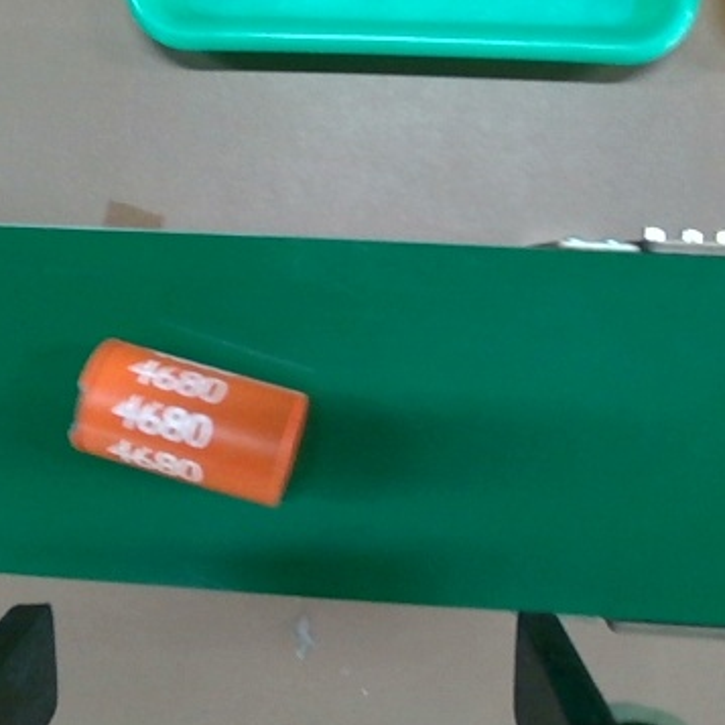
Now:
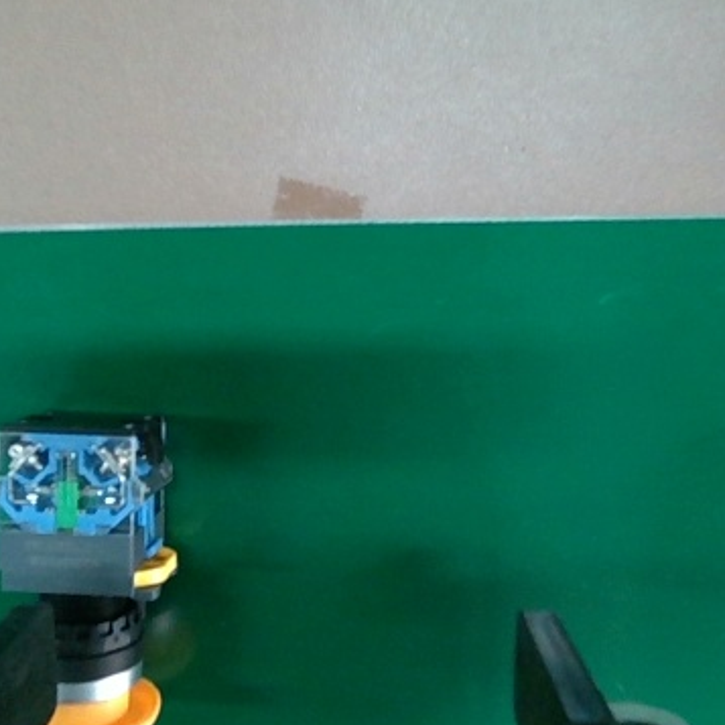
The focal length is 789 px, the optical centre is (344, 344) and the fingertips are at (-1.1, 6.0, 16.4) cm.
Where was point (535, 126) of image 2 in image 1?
[278, 175]
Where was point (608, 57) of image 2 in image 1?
[332, 134]
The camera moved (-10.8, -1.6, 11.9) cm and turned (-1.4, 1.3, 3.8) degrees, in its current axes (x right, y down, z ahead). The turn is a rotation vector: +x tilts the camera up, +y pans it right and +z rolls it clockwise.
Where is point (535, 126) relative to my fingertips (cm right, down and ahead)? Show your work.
In image 1: (278, 175)
Lens distortion: small
Corrected for the turn = (278, 175) rotated by (1.4, -1.3, -3.8) degrees = (248, 160)
Shift in x = 248 - 535 = -287 px
Pixels from centre = 248 - 344 = -96 px
Depth = (focal length · move right - pixels from centre · move ahead) / shift = (789 · (-10.8) - (-96) · 11.9) / (-287) = (-8521.2 - (-1142.4)) / (-287) = -7378.8 / (-287) = 25.7 cm
Right of the camera = (x - centre x) · depth / focal length = (535 - 344) · 25.7 / 789 = 6.2 cm
Down from the camera = (y - centre y) · depth / focal length = (126 - 344) · 25.7 / 789 = -7.1 cm
From the fingertips = (right, down, depth) - fingertips = (6.2, -7.1, 25.7) - (-1.1, 6.0, 16.4) = (7.3, -13.1, 9.3) cm
Between the fingers? no
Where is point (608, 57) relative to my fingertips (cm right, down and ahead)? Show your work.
In image 1: (332, 134)
Lens distortion: small
Corrected for the turn = (332, 134) rotated by (1.4, -1.3, -3.8) degrees = (299, 115)
Shift in x = 299 - 608 = -309 px
Pixels from centre = 299 - 344 = -45 px
Depth = (focal length · move right - pixels from centre · move ahead) / shift = (789 · (-10.8) - (-45) · 11.9) / (-309) = (-8521.2 - (-535.5)) / (-309) = -7985.7 / (-309) = 25.8 cm
Right of the camera = (x - centre x) · depth / focal length = (608 - 344) · 25.8 / 789 = 8.6 cm
Down from the camera = (y - centre y) · depth / focal length = (57 - 344) · 25.8 / 789 = -9.4 cm
From the fingertips = (right, down, depth) - fingertips = (8.6, -9.4, 25.8) - (-1.1, 6.0, 16.4) = (9.7, -15.4, 9.4) cm
Between the fingers? no
